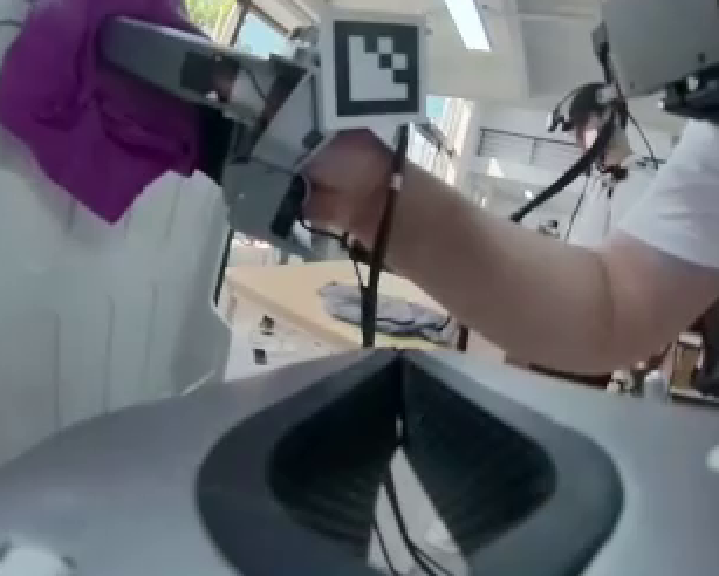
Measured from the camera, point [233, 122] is 19 cm away.
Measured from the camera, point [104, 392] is 30 cm away.
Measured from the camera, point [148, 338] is 35 cm away.
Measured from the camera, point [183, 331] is 40 cm away.
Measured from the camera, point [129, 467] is 6 cm away.
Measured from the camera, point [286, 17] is 244 cm away.
